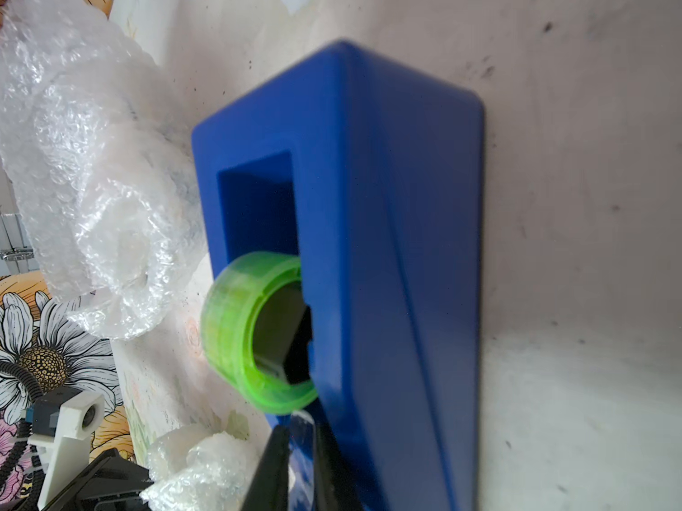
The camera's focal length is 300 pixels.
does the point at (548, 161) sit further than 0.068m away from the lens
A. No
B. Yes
B.
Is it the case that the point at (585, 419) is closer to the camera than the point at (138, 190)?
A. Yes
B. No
A.
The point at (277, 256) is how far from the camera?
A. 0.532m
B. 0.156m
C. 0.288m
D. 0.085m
D.
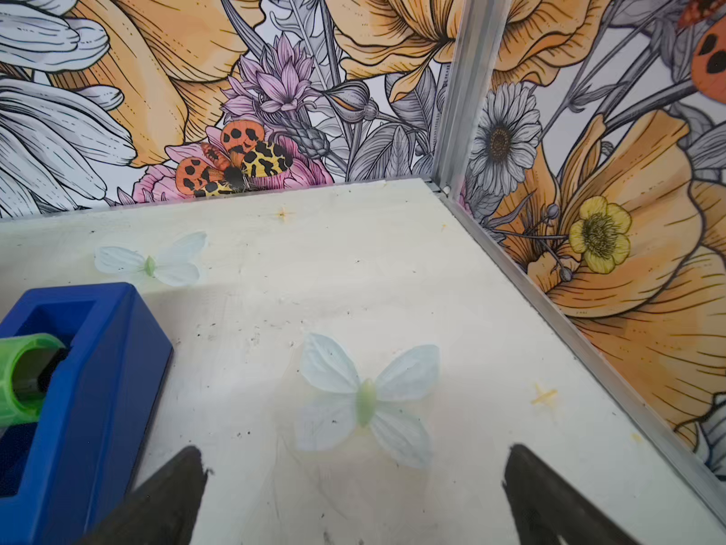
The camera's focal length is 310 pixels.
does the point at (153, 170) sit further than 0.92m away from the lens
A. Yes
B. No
B.
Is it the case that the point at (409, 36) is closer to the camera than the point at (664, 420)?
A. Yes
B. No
B.
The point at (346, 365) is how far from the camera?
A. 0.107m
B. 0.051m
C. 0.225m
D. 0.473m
C.
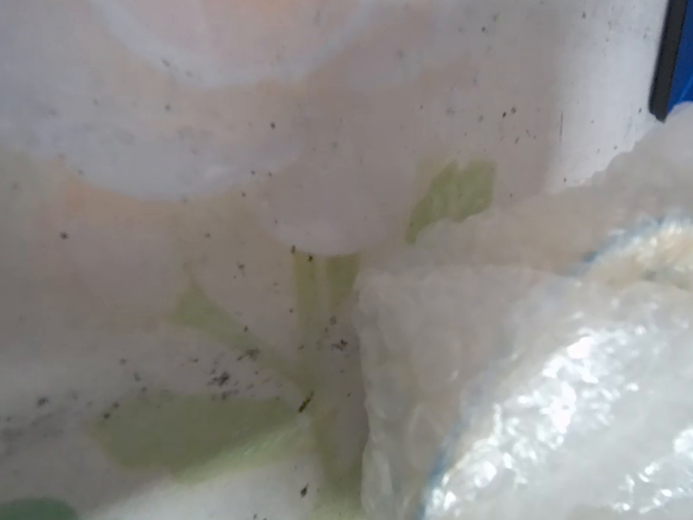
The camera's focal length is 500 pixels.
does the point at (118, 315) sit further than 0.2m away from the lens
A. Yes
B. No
B.
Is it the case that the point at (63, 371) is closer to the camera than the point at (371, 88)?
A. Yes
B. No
A.
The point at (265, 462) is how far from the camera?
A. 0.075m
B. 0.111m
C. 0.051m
B.
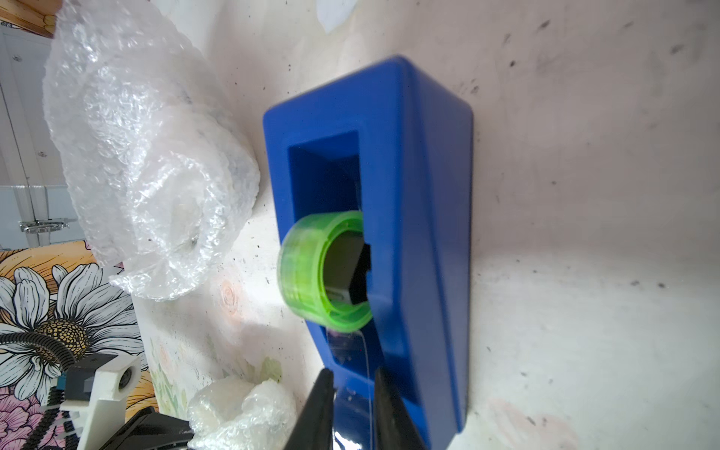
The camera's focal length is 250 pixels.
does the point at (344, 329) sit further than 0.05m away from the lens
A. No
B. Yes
B.
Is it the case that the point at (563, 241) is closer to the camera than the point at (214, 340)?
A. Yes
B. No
A.
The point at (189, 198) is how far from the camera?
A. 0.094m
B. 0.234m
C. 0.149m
C.
